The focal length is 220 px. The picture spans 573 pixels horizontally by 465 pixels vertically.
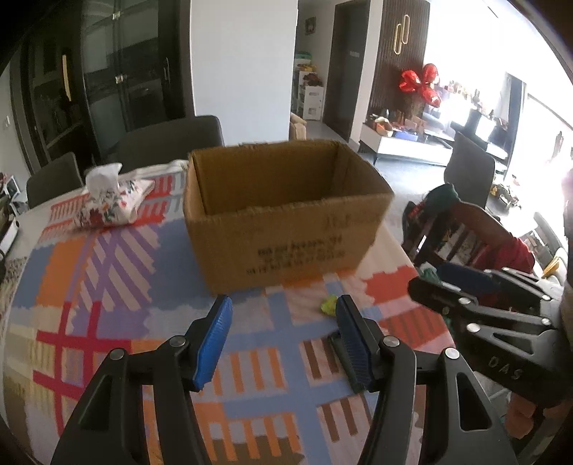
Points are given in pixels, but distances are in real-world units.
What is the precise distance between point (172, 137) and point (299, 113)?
3.322 meters

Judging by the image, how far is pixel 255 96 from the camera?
3.584 feet

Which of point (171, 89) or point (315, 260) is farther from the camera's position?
point (171, 89)

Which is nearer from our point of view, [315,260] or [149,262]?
[315,260]

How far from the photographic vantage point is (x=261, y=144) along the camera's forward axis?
28.8 cm

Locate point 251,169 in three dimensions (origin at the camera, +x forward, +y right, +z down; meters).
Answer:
(0.313, -0.048, -0.109)

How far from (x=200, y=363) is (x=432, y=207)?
0.596m

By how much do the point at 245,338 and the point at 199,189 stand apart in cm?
21.6

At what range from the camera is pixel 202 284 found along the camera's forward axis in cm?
30.5

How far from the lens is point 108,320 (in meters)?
0.243

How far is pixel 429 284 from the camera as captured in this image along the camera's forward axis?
0.121m

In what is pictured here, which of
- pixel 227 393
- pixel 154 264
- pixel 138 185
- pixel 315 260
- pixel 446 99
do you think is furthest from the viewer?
pixel 446 99

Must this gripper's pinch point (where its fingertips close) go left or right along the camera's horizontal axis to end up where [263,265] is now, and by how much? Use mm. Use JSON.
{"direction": "left", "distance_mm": 23}

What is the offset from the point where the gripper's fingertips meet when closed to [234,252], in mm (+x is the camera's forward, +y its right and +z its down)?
(95, -51, -25)

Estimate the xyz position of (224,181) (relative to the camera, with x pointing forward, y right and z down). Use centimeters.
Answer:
(31.5, -8.9, -9.3)

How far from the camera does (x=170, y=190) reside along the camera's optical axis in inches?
18.19

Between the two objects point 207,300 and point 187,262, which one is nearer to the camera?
point 207,300

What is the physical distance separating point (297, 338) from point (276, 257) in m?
0.108

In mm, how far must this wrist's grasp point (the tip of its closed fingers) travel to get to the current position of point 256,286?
172

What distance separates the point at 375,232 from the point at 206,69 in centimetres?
126.1

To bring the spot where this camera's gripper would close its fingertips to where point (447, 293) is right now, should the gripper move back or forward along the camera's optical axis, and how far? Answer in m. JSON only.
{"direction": "back", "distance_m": 0.024}

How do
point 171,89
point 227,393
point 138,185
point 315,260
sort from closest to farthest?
point 227,393 → point 315,260 → point 138,185 → point 171,89

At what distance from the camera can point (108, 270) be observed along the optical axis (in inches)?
11.89

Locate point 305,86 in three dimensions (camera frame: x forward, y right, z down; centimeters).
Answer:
(274.9, 33.0, -240.3)

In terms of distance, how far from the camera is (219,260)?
9.02 inches

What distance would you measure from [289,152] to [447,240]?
0.550m

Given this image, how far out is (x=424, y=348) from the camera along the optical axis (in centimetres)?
24.4
